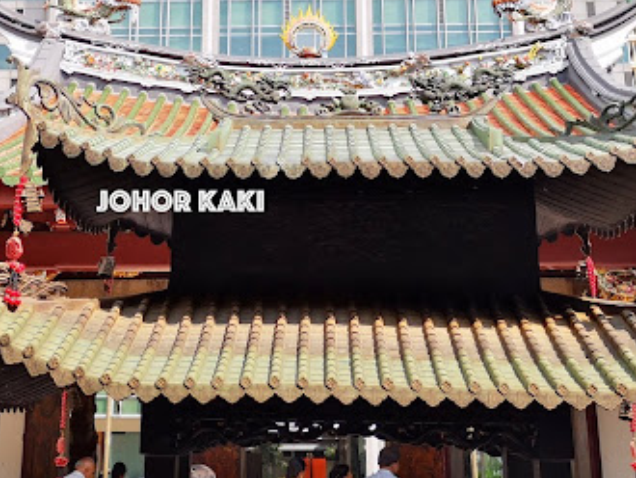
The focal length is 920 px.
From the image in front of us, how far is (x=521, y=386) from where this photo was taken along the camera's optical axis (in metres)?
4.71

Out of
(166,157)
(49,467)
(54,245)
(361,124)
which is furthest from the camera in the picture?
(49,467)

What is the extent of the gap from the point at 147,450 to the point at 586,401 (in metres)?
2.50

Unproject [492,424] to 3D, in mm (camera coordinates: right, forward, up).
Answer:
(1003, 5431, -1068)

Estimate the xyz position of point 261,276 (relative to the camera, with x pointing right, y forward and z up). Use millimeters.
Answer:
(-361, 5814, -234)

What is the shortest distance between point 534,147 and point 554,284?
4.93 metres

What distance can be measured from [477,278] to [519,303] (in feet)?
0.98

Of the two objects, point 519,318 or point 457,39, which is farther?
point 457,39

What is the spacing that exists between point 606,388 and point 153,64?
935 cm

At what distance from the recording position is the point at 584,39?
12.3 meters

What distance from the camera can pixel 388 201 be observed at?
231 inches

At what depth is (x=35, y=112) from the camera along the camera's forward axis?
5.01 meters

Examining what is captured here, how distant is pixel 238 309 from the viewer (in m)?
5.57

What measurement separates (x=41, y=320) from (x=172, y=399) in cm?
100

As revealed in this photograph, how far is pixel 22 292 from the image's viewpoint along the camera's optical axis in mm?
5354

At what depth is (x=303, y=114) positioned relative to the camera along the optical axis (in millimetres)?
6609

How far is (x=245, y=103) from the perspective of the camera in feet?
26.0

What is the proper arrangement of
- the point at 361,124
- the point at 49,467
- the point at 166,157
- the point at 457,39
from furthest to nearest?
the point at 457,39
the point at 49,467
the point at 361,124
the point at 166,157

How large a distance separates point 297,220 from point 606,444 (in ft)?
23.1

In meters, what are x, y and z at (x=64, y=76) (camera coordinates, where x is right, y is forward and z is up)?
(-3.40, 12.10, 2.19)

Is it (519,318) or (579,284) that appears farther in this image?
(579,284)

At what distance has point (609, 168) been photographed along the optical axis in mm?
5148
